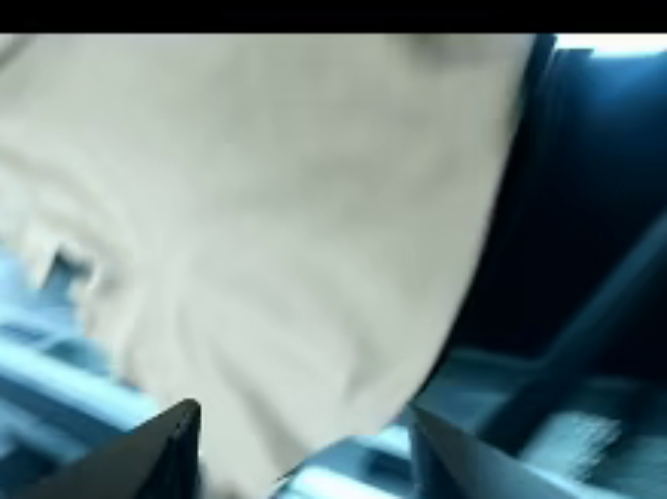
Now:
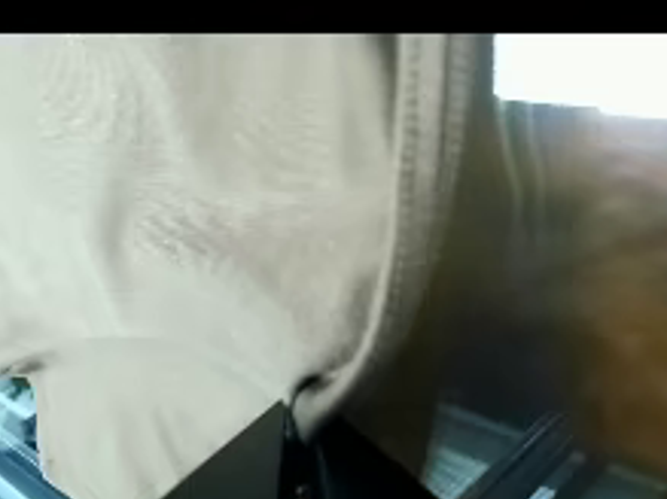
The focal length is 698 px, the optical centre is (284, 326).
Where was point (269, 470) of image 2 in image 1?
on the gripper
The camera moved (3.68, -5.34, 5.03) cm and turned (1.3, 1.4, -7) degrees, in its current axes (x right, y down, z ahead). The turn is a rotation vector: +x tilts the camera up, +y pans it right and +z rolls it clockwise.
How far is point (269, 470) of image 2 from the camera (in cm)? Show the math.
In image 1: it moves with the camera, so can't triangulate
Estimated depth ≈ 12.7 cm
